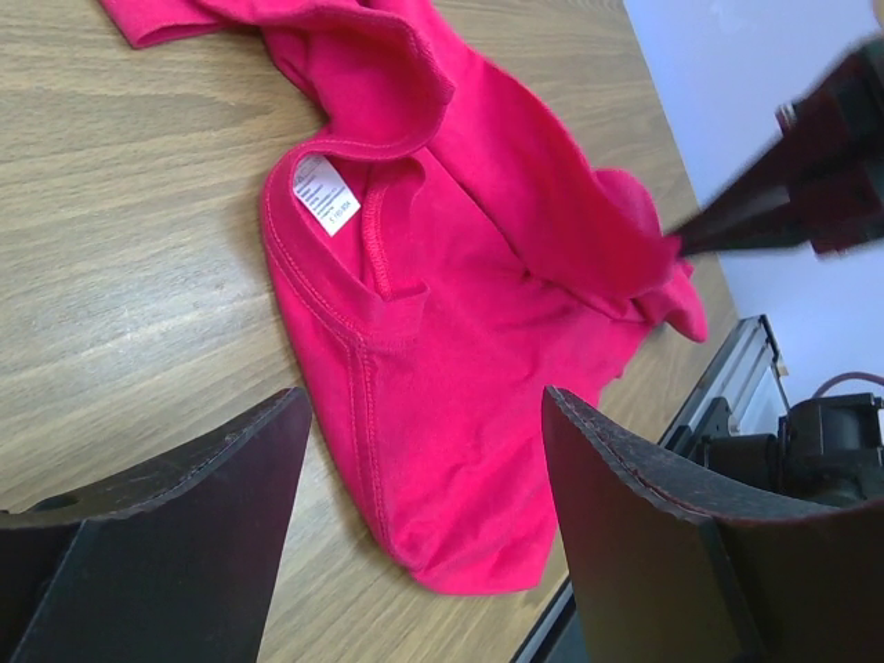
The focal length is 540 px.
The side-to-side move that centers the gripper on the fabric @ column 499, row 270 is 4.0cm right.
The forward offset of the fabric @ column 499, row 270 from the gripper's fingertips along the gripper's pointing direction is 16.6cm.
